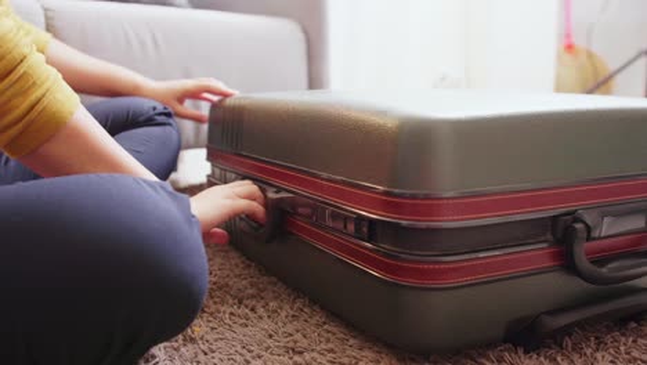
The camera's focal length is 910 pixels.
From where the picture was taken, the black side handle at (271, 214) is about 5.2 ft away.
